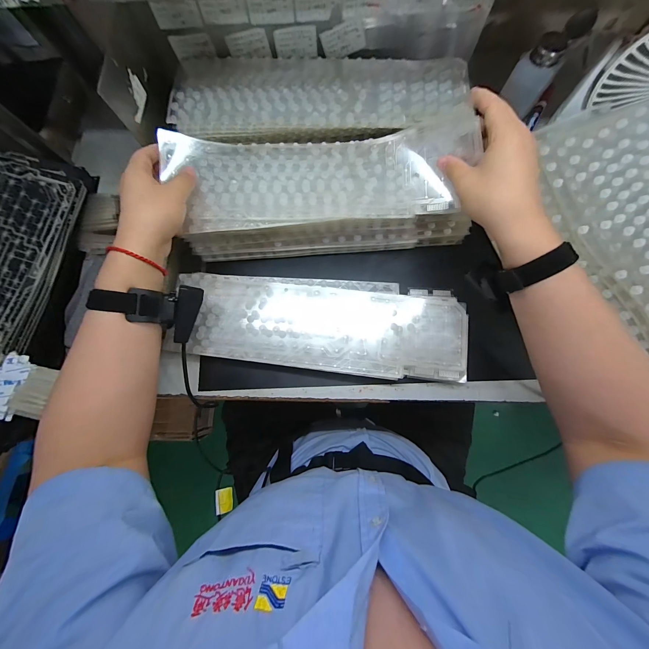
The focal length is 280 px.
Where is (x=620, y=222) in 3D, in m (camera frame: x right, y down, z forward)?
(0.380, -0.130, 0.358)

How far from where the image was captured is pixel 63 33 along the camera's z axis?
1.659 feet

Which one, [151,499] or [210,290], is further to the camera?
[210,290]

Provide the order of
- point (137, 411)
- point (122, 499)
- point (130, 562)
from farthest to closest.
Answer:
1. point (137, 411)
2. point (122, 499)
3. point (130, 562)

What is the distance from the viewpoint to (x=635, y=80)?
34.4 cm

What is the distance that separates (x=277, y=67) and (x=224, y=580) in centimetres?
60.2

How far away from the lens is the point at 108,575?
0.191m

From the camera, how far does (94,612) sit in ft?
0.577

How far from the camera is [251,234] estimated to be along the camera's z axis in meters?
0.397

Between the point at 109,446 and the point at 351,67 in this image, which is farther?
the point at 351,67

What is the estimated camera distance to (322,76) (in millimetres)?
403

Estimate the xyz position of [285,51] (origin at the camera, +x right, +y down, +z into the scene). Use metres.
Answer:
(-0.059, -0.411, 0.421)

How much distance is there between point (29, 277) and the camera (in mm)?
354

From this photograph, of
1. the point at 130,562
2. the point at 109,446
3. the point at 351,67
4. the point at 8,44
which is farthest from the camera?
the point at 8,44

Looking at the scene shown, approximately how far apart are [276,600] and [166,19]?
0.666 m

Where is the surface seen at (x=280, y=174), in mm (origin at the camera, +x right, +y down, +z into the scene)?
(-59, -200, 374)

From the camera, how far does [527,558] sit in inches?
9.10

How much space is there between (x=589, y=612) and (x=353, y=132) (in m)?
0.544

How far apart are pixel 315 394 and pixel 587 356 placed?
0.961 feet

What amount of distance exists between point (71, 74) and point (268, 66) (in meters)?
0.450

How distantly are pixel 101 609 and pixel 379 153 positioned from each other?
0.498 metres

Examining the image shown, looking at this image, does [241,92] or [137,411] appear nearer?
[137,411]

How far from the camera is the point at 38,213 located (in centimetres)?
36.7
